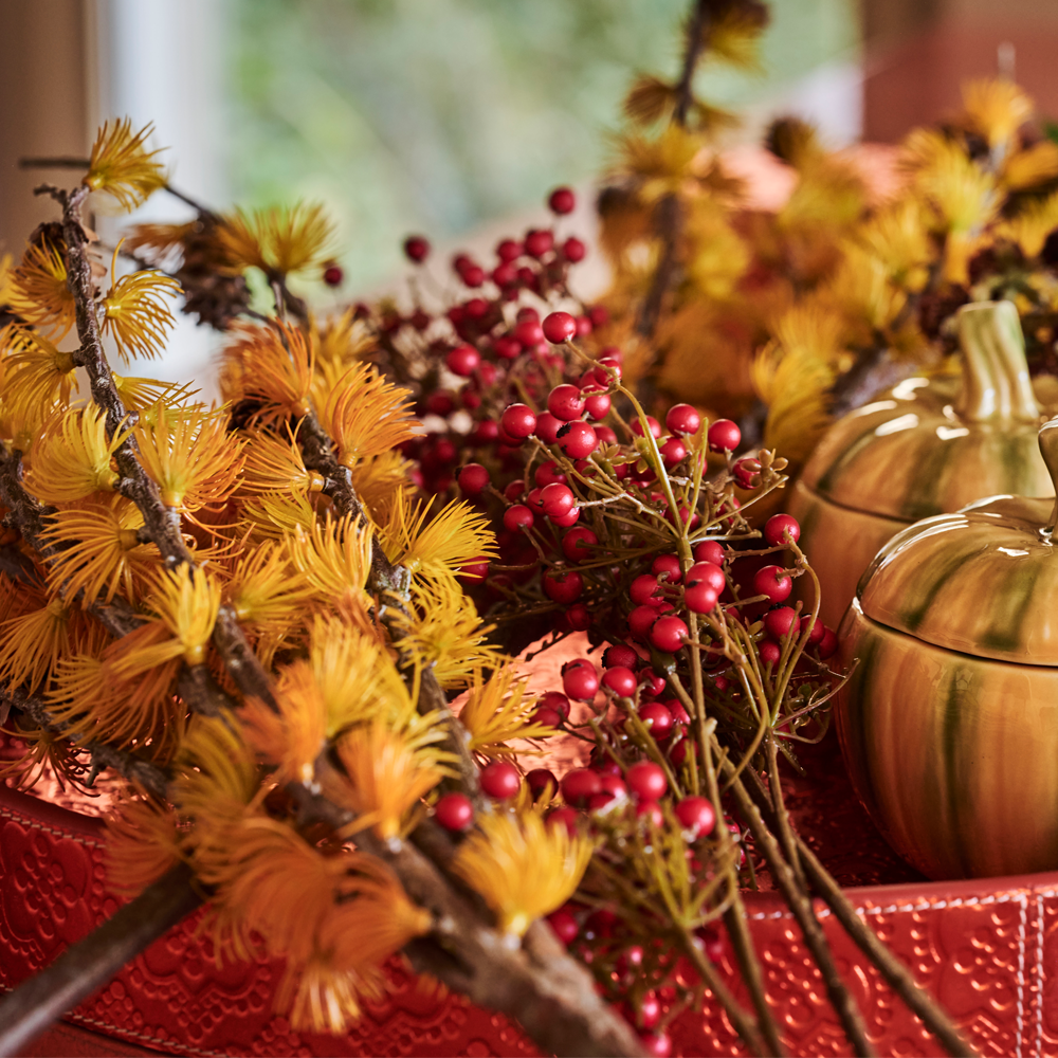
Which has the lower depth value, the pumpkin stem knob located at (995, 365) or pixel (1014, 278)?
Answer:
pumpkin stem knob located at (995, 365)
Give me the range from the camera to the pumpkin jar lid located at (941, 431). [centimeters] Round it. Number only.
Answer:
43
distance camera pixel (959, 627)
[centimeters] Round it. Number only.
Answer:
36
Estimate depth: pixel (978, 426). [centimeters] Round it. Number only.
Answer:
43
